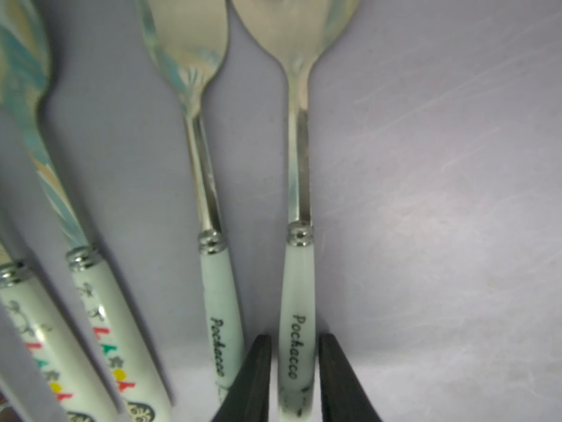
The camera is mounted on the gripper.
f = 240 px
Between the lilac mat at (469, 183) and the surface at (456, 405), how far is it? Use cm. 9.8
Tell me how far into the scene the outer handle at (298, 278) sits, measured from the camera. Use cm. 7.9
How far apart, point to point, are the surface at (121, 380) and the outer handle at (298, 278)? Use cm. 8.1
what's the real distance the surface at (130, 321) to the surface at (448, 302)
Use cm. 12.1
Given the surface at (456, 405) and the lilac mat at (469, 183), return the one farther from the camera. surface at (456, 405)
